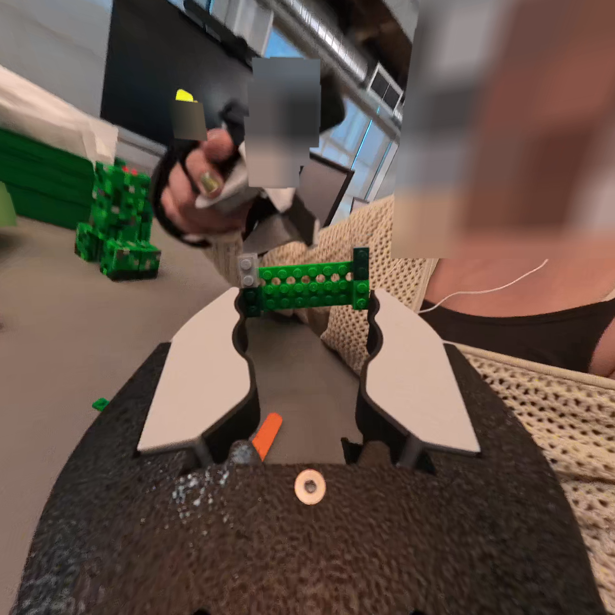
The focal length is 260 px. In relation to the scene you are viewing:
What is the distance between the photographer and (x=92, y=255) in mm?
386

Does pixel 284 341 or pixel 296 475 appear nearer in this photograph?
pixel 296 475

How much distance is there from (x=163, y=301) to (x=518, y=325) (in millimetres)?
429

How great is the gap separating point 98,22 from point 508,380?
4456mm

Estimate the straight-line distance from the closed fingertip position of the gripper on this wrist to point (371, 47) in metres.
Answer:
5.050

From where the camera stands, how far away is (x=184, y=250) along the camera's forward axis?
60.6 cm

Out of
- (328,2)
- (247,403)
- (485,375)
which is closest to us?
(247,403)

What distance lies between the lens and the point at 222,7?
9.818ft

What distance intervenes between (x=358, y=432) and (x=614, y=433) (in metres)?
0.198

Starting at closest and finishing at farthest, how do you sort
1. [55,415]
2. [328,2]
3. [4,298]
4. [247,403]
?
[247,403], [55,415], [4,298], [328,2]

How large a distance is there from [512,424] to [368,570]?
50 mm

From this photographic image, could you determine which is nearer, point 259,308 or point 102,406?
point 259,308

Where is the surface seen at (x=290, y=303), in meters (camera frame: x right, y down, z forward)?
(-0.010, -0.002, 0.144)

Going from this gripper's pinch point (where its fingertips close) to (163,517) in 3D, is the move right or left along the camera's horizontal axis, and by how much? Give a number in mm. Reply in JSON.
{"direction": "left", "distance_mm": 26}

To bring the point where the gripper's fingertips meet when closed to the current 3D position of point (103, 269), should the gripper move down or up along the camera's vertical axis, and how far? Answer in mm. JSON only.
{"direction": "up", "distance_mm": 45}

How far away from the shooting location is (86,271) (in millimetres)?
366

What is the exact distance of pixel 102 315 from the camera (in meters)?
0.297

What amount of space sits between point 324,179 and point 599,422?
44.92 inches

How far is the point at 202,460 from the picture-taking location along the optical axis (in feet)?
0.207

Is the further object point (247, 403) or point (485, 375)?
point (485, 375)

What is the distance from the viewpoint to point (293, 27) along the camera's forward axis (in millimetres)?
3005

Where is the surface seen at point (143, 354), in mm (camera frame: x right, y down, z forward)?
(-170, 49, 268)

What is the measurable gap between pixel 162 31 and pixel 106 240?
8.893 ft

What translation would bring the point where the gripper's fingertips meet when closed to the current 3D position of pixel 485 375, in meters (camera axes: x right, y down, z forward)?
(0.163, 0.072, 0.094)

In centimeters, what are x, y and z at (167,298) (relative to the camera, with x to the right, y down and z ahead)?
(-20.9, -1.3, 38.4)

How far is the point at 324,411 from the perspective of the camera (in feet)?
0.977

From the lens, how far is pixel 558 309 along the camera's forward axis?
0.234 metres
